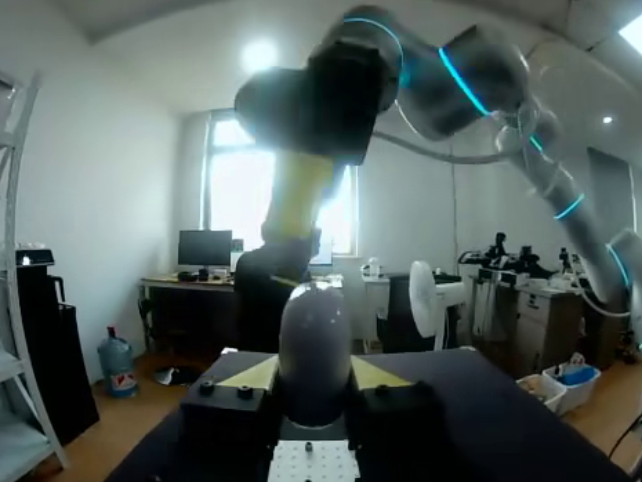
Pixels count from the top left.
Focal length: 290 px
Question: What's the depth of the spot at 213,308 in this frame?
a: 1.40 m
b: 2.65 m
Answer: b

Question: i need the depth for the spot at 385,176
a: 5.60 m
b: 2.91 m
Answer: b

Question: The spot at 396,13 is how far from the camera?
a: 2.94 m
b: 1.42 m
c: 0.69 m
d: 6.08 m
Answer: b

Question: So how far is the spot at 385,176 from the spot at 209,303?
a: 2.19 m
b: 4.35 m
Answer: a

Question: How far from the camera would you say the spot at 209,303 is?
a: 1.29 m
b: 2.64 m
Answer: b

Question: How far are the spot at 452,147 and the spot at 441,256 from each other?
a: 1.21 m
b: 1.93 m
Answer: a

